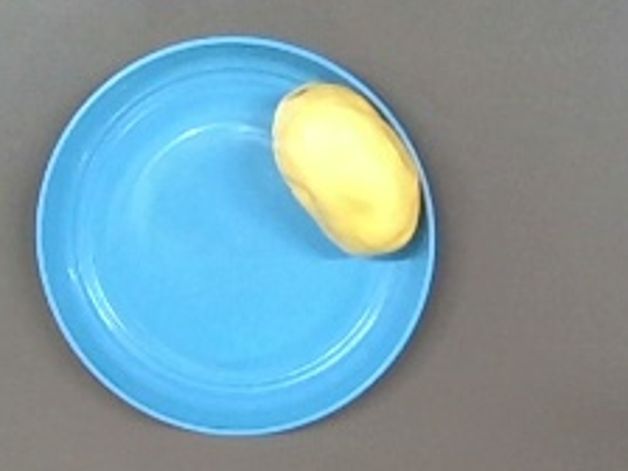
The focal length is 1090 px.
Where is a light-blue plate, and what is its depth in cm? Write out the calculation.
Pixel: (203, 295)
Edge pixels: (235, 37), (235, 433)
Size in pixels = 433 - 37 = 396 px
Physical size ~ 19.9 cm
Distance from the camera = focal length * physical size / size in pixels = 1090 * 19.9 / 396 = 54.8 cm
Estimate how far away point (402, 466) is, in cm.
58.6
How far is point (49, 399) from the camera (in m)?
0.58
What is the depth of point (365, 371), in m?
0.56
